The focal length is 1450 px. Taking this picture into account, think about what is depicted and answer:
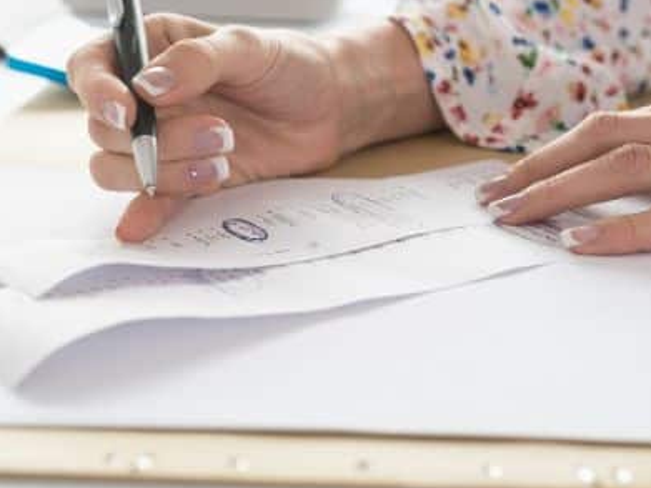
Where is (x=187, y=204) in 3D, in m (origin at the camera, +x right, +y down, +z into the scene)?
(-0.07, -0.02, 0.70)

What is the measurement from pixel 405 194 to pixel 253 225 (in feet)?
0.33

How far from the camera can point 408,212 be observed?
2.30ft

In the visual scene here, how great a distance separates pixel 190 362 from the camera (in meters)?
0.51

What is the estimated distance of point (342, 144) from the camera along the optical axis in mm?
812

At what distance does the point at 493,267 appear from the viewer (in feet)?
2.03

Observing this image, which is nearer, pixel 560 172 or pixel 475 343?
pixel 475 343

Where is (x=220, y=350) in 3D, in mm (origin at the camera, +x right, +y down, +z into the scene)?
(-38, 38, 520)

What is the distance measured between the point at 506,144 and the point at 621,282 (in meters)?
0.25

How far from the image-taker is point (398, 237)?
66cm

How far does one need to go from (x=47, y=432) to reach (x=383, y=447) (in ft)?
0.35

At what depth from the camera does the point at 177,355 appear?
0.52 metres

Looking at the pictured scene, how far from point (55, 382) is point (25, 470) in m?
0.06

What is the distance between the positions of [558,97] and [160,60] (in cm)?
30

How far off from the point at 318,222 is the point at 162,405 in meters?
0.22

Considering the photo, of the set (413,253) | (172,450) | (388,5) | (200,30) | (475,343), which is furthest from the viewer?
(388,5)

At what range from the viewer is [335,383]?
493 mm

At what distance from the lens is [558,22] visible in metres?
0.96

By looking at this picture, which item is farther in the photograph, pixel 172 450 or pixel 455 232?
pixel 455 232

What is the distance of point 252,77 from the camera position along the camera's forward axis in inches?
29.4

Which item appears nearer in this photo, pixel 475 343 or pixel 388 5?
pixel 475 343

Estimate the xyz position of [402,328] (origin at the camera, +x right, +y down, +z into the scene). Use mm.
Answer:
(29, 32, 546)

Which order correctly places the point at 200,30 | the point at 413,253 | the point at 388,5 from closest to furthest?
the point at 413,253, the point at 200,30, the point at 388,5
